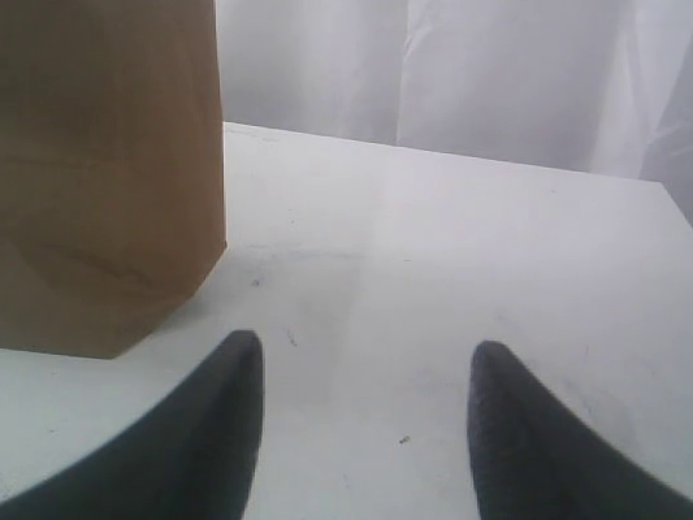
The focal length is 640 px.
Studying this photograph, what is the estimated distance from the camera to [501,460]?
98 millimetres

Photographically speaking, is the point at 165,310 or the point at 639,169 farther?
the point at 639,169

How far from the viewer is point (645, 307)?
0.499 meters

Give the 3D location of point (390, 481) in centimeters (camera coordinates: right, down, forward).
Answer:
(2.3, 11.5, 34.5)

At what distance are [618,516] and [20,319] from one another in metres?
0.403

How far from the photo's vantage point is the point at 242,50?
0.790m

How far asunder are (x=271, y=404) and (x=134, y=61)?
20.7 cm

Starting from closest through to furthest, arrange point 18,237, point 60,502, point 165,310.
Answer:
point 60,502
point 18,237
point 165,310

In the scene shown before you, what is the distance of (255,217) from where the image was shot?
1.866ft

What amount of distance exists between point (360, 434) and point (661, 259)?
351mm

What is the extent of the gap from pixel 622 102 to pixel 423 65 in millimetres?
238

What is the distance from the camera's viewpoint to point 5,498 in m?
0.319

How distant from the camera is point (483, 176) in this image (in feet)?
2.272

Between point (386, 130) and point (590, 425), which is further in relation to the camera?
point (386, 130)

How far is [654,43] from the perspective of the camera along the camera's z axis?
69.0 centimetres

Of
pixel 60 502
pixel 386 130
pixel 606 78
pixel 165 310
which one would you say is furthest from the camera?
pixel 386 130

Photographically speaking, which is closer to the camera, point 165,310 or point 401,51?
point 165,310

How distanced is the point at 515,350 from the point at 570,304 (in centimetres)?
8.1

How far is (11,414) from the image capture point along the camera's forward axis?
0.362 meters

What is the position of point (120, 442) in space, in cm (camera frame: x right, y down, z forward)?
(-2.7, 2.2, 8.1)

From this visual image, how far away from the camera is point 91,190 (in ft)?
1.220

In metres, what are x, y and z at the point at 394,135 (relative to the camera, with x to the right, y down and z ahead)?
(0.062, -0.160, 0.815)

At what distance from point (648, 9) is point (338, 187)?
39.4cm
